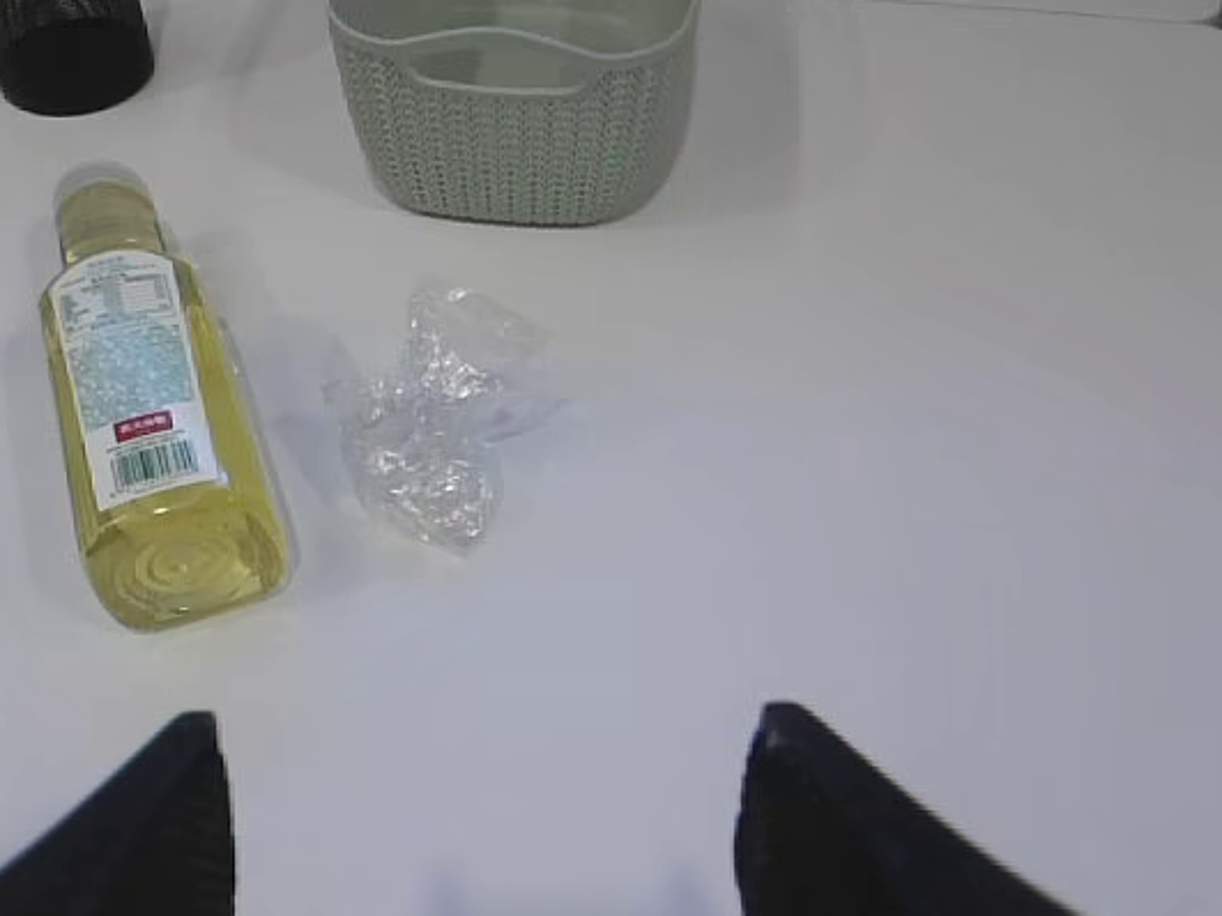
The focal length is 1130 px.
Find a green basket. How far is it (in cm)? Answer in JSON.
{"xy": [514, 97], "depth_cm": 44.4}
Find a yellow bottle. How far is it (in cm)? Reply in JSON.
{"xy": [166, 417], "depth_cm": 36.2}
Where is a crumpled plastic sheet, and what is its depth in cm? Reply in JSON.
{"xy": [433, 417], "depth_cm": 43.9}
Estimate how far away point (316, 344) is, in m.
0.469
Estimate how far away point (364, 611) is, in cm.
38.9
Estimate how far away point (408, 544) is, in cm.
40.7
